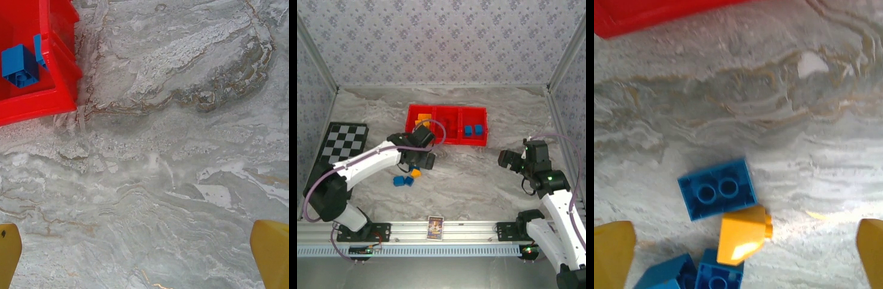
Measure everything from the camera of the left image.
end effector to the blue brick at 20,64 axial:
23.1 centimeters
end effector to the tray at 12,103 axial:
18.5 centimeters
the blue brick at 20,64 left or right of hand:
Left
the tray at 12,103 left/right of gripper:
Left
